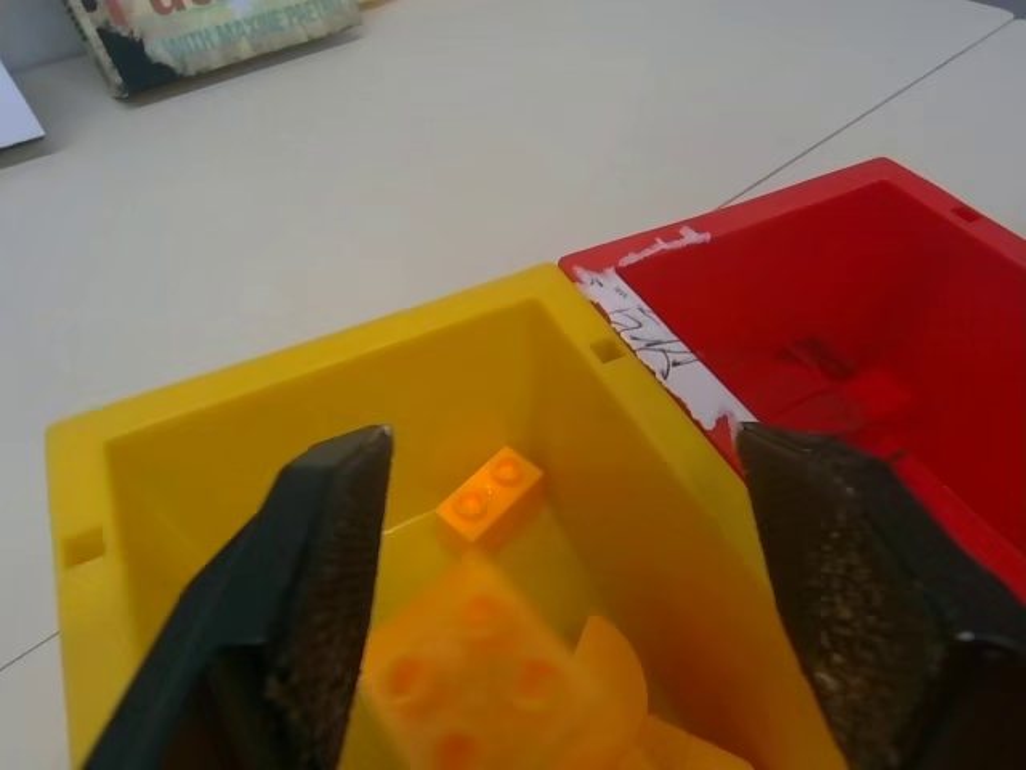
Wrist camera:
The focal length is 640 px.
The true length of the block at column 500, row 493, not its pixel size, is 30 millimetres.
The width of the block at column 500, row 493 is 19 millimetres.
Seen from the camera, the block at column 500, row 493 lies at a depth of 187 millimetres.
